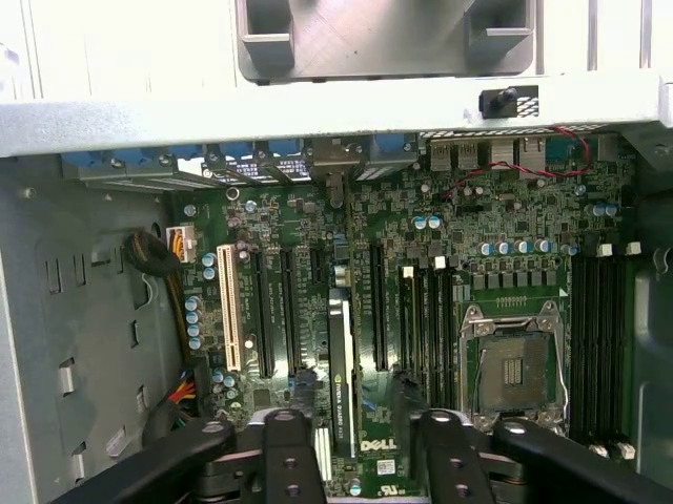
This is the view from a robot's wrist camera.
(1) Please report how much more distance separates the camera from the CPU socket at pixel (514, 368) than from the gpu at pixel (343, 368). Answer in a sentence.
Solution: The CPU socket at pixel (514, 368) sits 3.0 inches further back.
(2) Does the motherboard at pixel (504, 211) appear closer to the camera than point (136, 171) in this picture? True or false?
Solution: false
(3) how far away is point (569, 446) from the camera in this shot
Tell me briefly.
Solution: Approximately 3.6 inches.
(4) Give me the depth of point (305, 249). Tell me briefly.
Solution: Estimated at 11.3 inches.
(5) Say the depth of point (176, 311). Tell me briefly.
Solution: Estimated at 11.2 inches.
